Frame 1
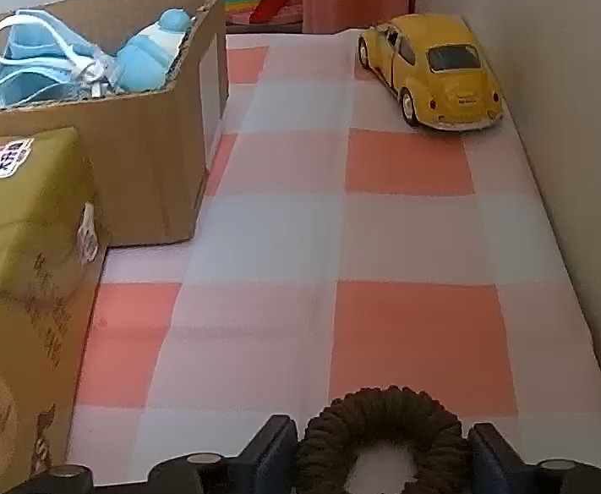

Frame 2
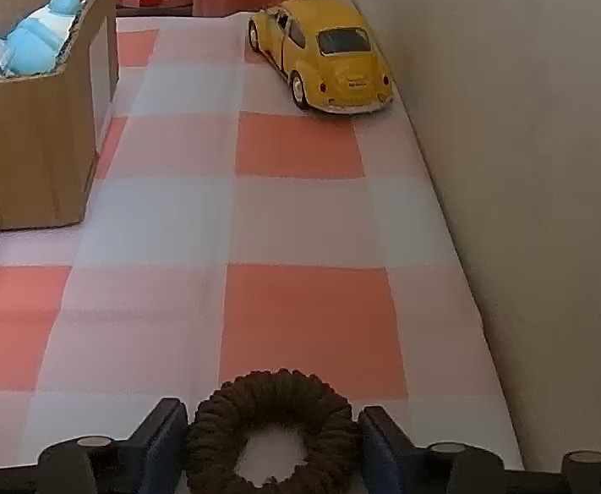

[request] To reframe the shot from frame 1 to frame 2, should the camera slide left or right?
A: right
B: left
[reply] A
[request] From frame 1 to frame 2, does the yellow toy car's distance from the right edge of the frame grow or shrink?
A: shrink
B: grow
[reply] B
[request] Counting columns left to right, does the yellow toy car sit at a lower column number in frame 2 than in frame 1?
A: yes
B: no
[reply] A
